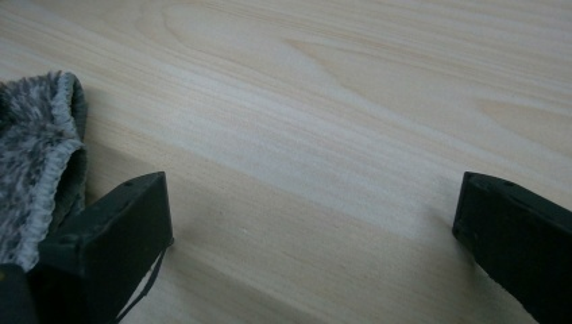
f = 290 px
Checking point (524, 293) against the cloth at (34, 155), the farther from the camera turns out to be the cloth at (34, 155).
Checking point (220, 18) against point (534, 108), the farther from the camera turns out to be point (220, 18).
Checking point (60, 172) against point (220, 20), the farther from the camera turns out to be point (220, 20).
